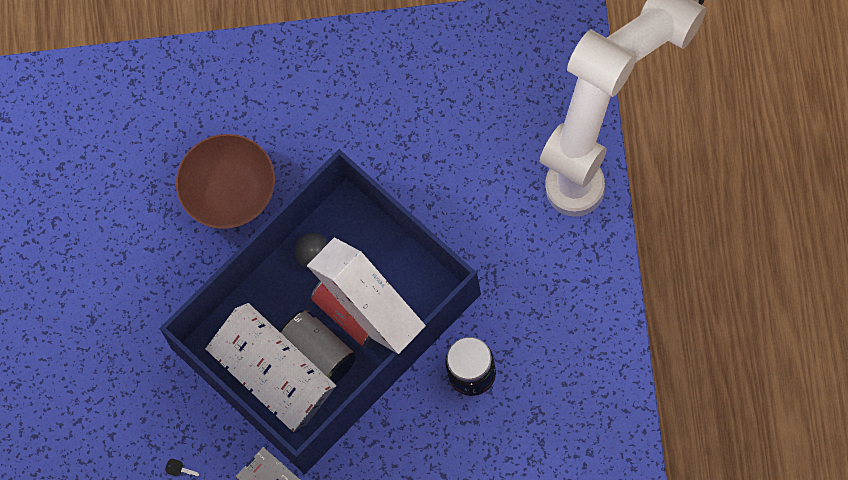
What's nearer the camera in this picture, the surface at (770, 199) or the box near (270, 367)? the box near (270, 367)
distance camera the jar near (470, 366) about 4.64 metres
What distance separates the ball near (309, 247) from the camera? about 4.75 metres
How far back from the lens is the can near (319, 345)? about 4.69 metres
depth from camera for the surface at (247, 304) about 4.71 metres
